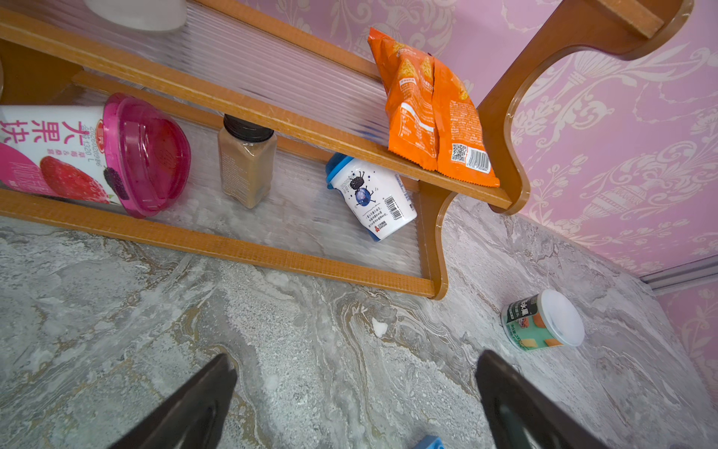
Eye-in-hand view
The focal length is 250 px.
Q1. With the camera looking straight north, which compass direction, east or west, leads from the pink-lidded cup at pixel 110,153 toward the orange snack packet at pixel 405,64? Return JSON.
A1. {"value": "east"}

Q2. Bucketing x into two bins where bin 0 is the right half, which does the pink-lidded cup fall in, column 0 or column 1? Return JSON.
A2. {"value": "column 1"}

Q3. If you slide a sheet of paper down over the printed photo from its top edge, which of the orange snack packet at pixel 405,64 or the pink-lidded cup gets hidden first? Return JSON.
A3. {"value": "the orange snack packet"}

